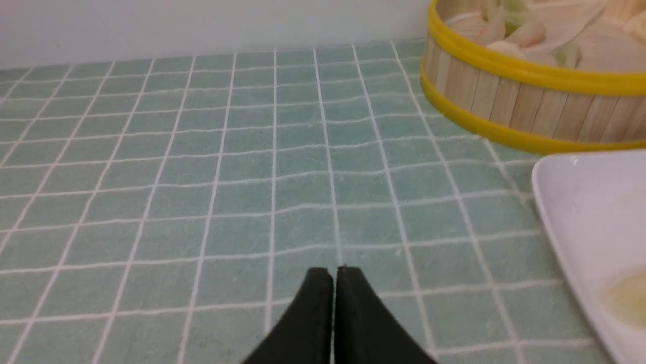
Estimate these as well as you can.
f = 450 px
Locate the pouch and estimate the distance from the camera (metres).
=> I'd need a view that shows the pouch, and this one doesn't.
Point to a plate, then give the depth in metres.
=> (x=581, y=212), 0.329 metres
